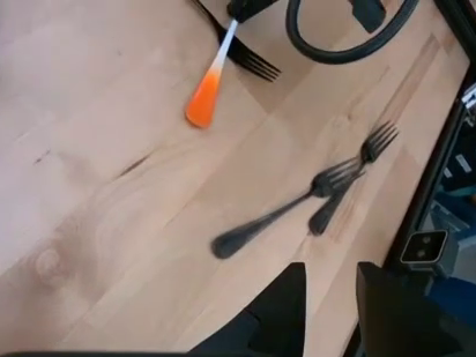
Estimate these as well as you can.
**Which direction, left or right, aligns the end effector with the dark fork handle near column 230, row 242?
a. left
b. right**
a

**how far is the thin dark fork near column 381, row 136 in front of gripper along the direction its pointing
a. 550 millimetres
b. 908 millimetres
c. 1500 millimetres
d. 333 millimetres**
d

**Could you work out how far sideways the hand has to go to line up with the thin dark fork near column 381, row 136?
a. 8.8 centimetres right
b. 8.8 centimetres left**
a

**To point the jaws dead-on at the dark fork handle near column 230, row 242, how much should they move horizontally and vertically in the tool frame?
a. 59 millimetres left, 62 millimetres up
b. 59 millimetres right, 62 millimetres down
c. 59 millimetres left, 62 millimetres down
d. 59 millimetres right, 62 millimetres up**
c

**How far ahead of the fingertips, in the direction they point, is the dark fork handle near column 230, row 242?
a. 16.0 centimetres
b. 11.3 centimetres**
a

